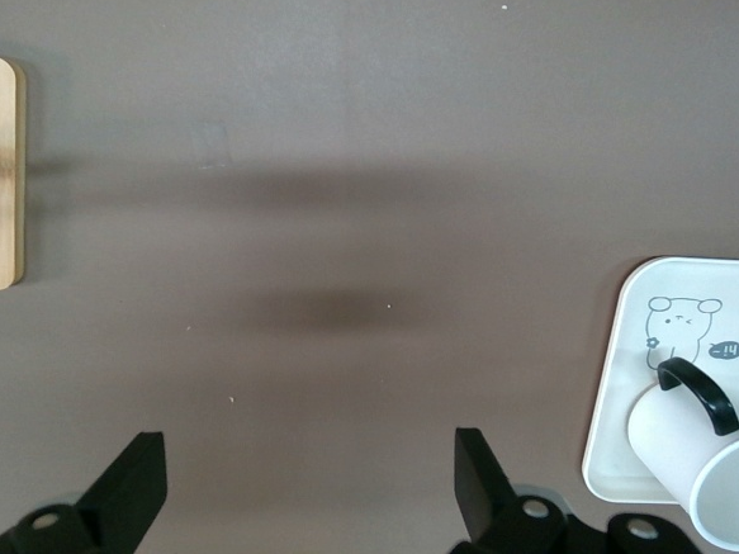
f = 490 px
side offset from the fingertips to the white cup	25.6 centimeters right
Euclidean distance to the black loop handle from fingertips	31.6 centimeters
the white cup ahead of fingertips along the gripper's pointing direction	18.1 centimeters
